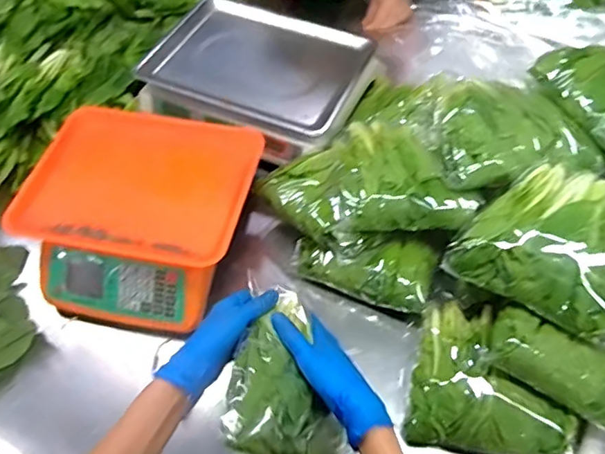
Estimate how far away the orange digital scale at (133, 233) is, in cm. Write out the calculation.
Edges: (161, 115), (89, 318)
Physical span ≈ 30.7 cm
Apparent span = √((161 - 89)² + (318 - 115)²) = 215 px
Focal length ≈ 530 px
Distance from the camera = focal length × physical span / apparent span = 530 × 30.7 / 215 = 75.7 cm
